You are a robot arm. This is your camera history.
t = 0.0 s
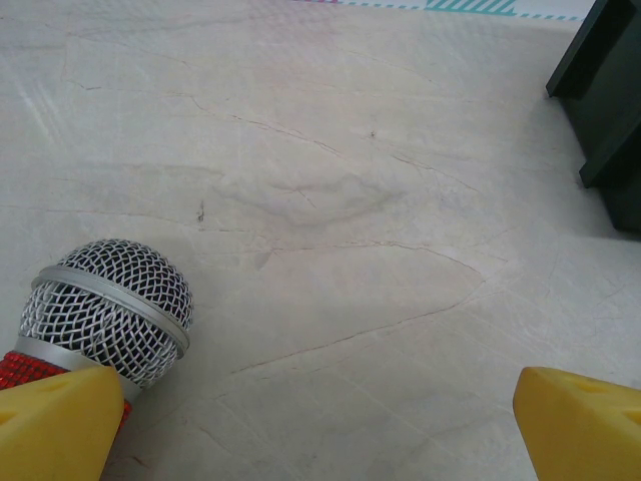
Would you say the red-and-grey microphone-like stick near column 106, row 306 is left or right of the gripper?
Left

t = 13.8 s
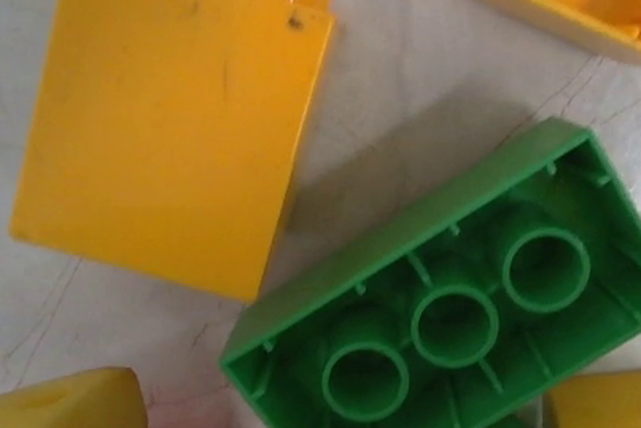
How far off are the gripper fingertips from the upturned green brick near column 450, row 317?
0.6 inches

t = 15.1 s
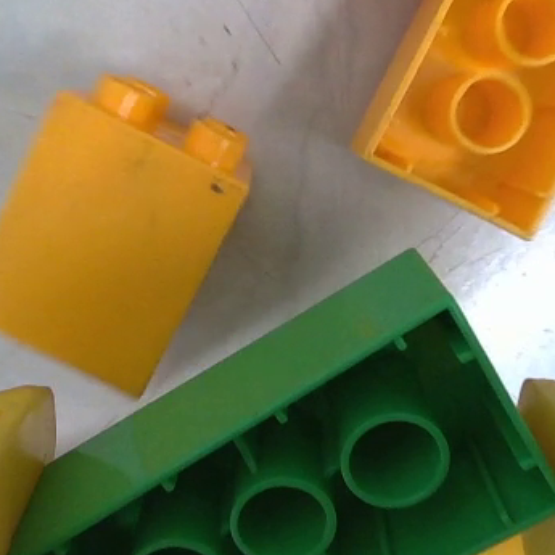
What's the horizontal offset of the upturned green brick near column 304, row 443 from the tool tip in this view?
0.1 inches right

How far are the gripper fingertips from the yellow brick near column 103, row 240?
1.5 inches

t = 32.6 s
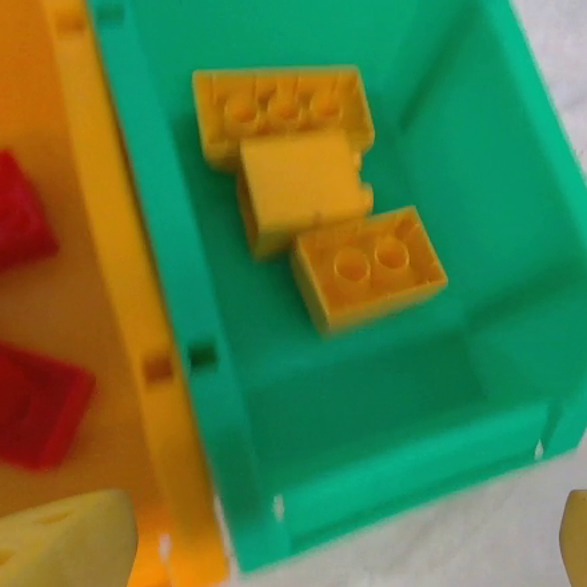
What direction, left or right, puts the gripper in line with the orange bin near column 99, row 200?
Left

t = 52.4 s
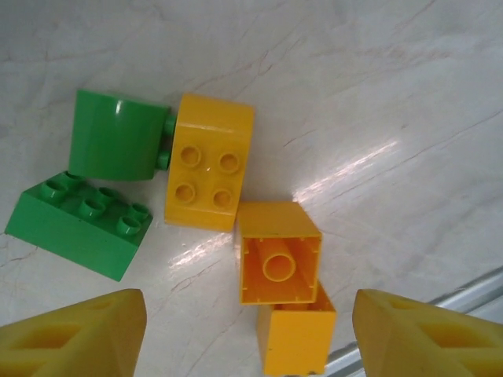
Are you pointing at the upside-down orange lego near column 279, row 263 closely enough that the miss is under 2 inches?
Yes

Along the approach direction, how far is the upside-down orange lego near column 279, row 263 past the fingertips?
1.4 inches

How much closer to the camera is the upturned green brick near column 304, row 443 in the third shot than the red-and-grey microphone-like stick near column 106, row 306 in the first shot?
1.1 inches

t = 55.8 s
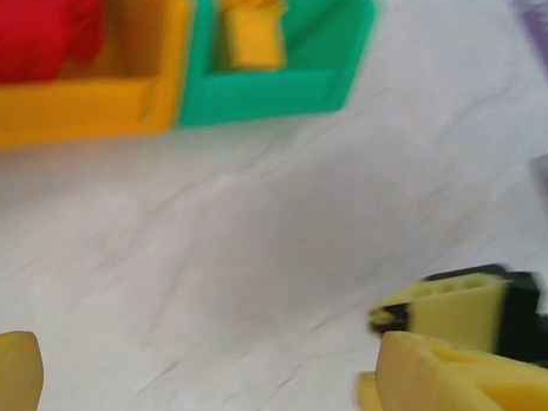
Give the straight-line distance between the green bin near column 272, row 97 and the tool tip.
7.7 inches

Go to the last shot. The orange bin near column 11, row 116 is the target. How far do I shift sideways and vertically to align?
3.3 inches left; 0.4 inches up

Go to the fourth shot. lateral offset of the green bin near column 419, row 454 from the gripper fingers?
0.8 inches right

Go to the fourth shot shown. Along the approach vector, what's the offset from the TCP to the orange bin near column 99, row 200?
2.0 inches

